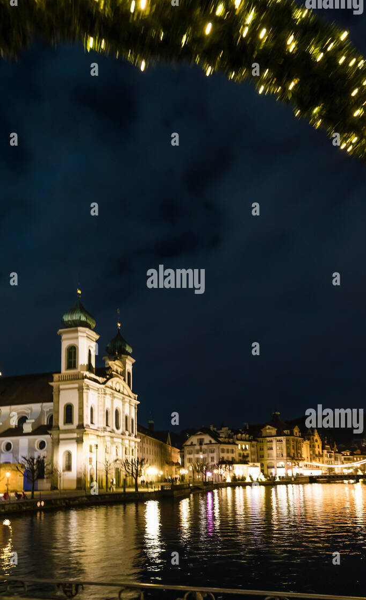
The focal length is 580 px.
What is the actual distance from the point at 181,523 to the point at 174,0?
133 feet

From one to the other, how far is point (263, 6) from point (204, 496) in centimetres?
7817

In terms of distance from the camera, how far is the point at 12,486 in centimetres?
7068

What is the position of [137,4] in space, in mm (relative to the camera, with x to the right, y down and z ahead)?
(-239, -1563, 3065)

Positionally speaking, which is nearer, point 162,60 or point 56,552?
point 162,60

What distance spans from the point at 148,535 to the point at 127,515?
13.1 metres

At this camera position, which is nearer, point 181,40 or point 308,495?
point 181,40

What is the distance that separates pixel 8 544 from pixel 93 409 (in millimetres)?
50537

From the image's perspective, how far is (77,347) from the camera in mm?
78585

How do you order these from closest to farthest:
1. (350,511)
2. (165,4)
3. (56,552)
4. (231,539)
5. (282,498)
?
1. (165,4)
2. (56,552)
3. (231,539)
4. (350,511)
5. (282,498)

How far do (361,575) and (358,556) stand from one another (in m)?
4.19

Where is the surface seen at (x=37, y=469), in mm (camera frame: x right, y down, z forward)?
(-16944, 19829, 67132)

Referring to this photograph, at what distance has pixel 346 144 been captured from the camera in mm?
3652

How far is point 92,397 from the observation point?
78.6 metres

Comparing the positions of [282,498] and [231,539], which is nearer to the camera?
[231,539]

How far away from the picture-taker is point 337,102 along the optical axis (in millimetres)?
3489

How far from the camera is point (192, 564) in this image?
23.9 meters

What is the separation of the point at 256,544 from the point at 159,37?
99.8 feet

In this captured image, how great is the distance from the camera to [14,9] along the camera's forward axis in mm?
3115

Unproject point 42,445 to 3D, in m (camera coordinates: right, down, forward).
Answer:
(-18.97, 19.62, 77.48)

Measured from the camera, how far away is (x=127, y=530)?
1349 inches

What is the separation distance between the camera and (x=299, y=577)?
21.8 m

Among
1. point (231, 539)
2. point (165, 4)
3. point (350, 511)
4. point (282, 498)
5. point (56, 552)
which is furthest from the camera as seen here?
point (282, 498)
